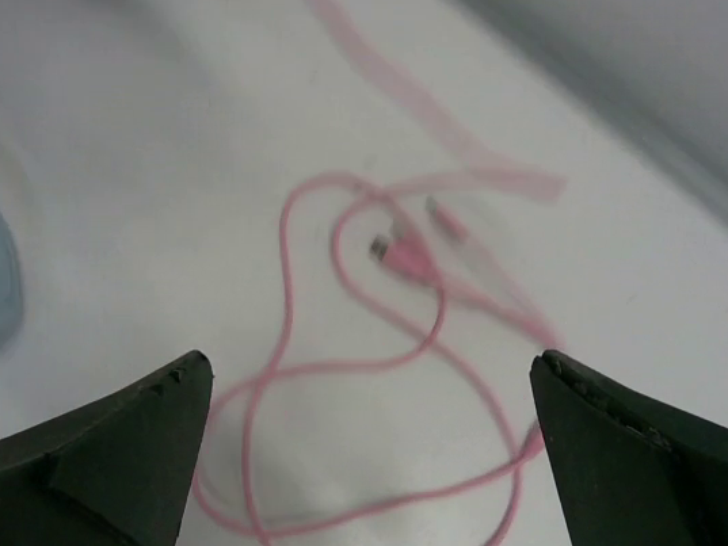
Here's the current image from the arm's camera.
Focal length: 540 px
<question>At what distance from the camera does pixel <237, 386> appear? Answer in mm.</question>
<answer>345 millimetres</answer>
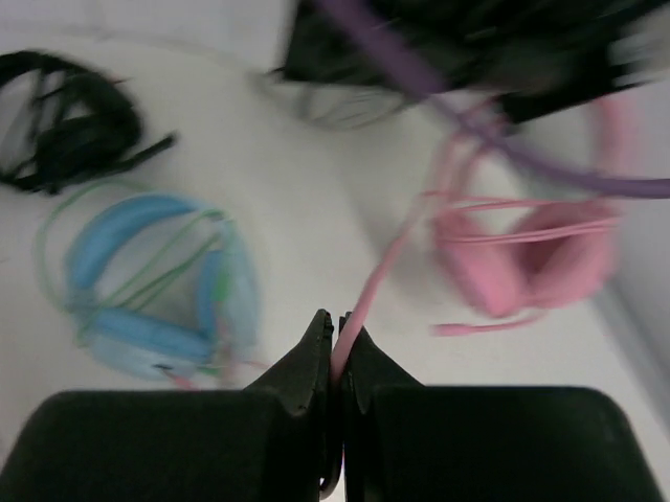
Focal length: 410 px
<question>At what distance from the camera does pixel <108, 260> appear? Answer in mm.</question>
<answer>450 millimetres</answer>
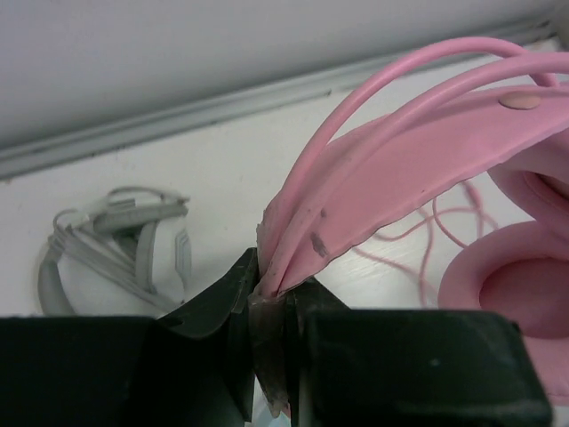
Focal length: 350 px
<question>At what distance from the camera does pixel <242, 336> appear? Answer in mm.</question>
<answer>90 millimetres</answer>
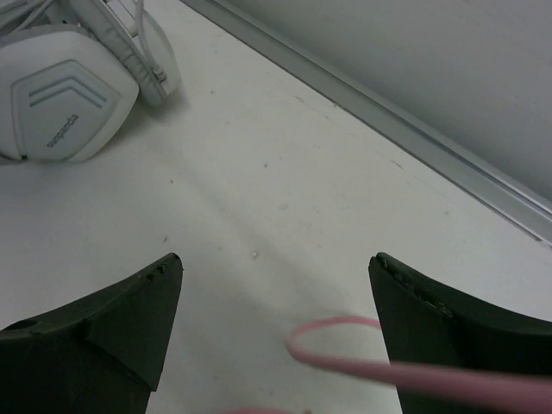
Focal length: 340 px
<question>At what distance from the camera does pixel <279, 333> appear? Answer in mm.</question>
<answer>224 millimetres</answer>
